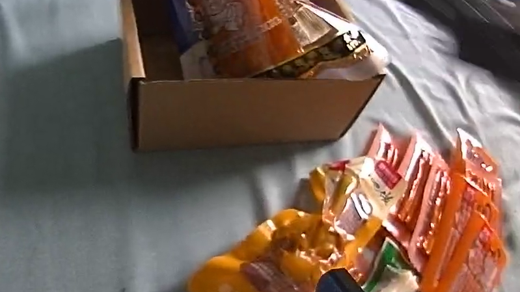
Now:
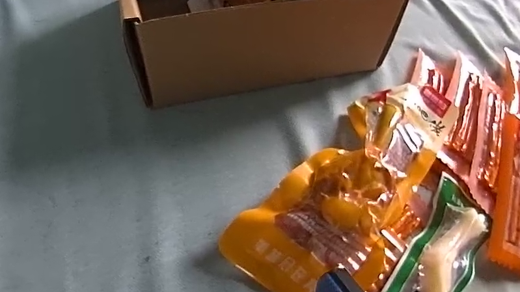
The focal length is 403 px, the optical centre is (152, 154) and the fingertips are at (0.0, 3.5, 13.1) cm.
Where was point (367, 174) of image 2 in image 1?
[321, 236]
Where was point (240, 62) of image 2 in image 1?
[222, 123]
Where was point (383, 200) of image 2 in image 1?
[333, 259]
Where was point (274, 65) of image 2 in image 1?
[250, 129]
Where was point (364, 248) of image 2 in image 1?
out of view
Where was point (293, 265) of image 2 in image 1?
out of view
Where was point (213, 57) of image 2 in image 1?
[199, 117]
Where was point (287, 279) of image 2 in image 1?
out of view
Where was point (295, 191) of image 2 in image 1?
[258, 245]
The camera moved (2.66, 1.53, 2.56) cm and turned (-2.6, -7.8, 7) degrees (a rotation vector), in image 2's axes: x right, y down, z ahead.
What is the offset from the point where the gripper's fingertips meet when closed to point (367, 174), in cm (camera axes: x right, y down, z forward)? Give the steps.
Match in image 1: (321, 236)
Lens distortion: too large to triangulate
Depth ≈ 18.4 cm
Right of the camera ≈ 10.9 cm
Down from the camera ≈ 1.0 cm
Offset = (right, down, depth) − fingertips = (10.9, 1.0, 18.4) − (0.0, 3.5, 13.1) = (10.9, -2.5, 5.3) cm
Would closing now pinch that exact spot? no
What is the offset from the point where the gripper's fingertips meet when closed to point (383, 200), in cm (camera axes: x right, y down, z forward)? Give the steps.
Match in image 1: (333, 259)
Lens distortion: too large to triangulate
Depth ≈ 17.8 cm
Right of the camera ≈ 11.6 cm
Down from the camera ≈ 2.3 cm
Offset = (right, down, depth) − fingertips = (11.6, 2.3, 17.8) − (0.0, 3.5, 13.1) = (11.6, -1.2, 4.7) cm
Would closing now pinch that exact spot? no
